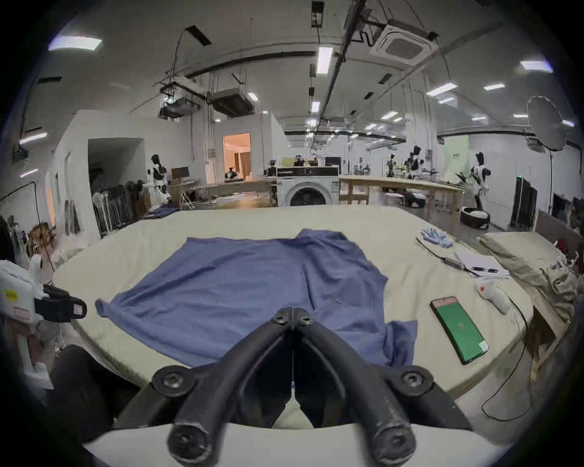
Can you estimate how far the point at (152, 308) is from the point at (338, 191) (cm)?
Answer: Approximately 159.5 cm.
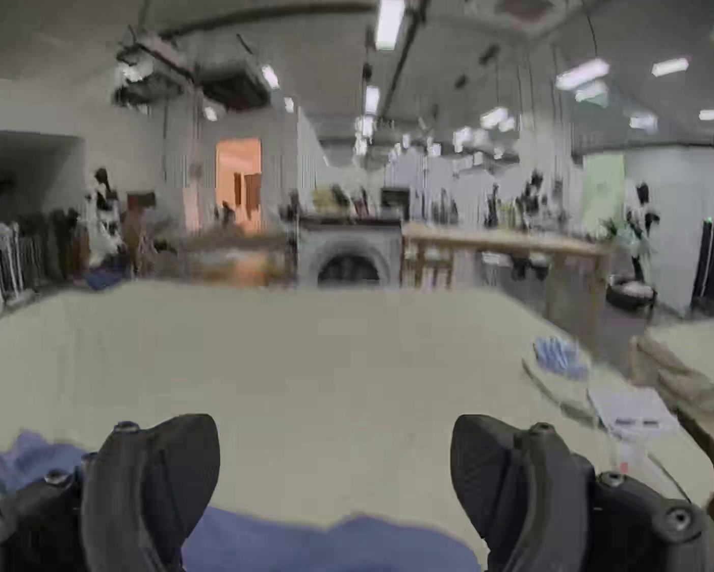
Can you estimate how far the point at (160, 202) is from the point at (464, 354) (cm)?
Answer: Approximately 673.3 cm.
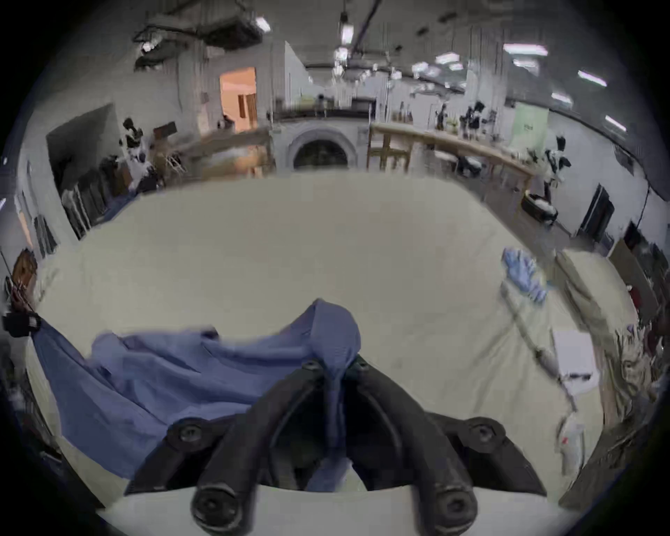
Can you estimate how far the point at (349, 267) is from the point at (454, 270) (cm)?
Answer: Approximately 21.7 cm.
